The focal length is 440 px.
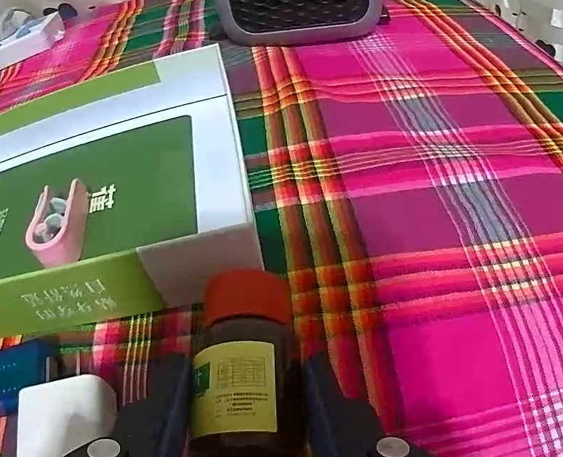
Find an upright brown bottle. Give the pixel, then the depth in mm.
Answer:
[241,359], 105 mm

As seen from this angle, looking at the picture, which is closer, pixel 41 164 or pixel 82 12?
pixel 41 164

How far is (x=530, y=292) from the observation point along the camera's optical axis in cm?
14.1

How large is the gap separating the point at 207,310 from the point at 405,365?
0.213 feet

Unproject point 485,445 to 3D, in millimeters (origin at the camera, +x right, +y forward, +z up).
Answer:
(63, 109, -63)

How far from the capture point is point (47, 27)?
400 mm

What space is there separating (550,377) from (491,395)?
0.92 inches

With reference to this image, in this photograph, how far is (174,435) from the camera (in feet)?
0.276

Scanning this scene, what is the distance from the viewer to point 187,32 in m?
0.350

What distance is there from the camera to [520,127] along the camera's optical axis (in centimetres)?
20.7

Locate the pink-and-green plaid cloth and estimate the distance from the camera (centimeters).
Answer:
(493,221), 16.6 centimeters

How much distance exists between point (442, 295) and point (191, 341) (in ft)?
0.296

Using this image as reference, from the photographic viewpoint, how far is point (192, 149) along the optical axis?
219 mm

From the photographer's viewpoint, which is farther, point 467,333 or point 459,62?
point 459,62

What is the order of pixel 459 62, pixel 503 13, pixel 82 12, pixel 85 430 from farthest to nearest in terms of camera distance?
pixel 503 13, pixel 82 12, pixel 459 62, pixel 85 430

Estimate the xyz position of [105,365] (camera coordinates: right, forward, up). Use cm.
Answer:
(-6.3, 14.2, -4.9)

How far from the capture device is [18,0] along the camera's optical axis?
1.433 ft

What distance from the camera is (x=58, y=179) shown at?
0.220 m

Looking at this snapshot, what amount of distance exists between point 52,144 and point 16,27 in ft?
1.051
